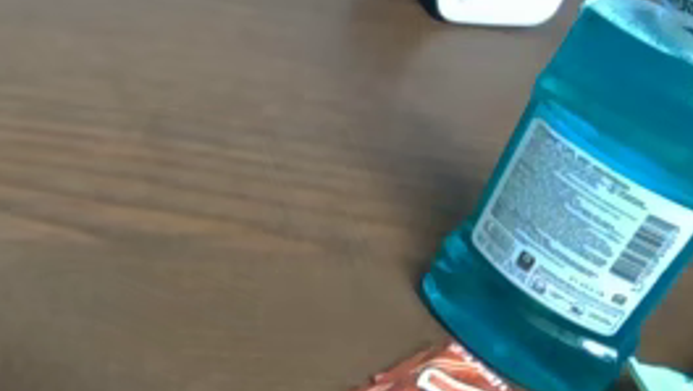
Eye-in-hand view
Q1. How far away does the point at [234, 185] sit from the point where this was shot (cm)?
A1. 35.3

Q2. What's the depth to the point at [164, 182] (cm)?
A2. 34.2

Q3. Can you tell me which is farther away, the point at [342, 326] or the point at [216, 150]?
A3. point at [216, 150]

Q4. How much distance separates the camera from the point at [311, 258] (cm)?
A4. 33.3

